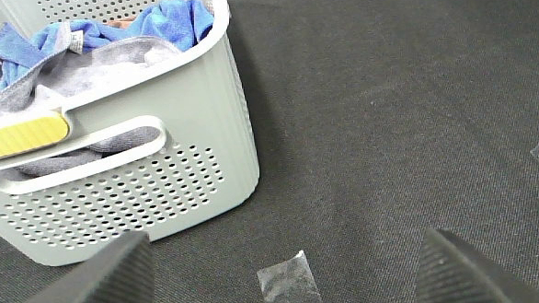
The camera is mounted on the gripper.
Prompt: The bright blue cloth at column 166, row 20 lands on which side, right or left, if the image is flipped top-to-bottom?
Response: left

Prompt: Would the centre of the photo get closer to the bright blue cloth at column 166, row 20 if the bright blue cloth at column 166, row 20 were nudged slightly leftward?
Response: no

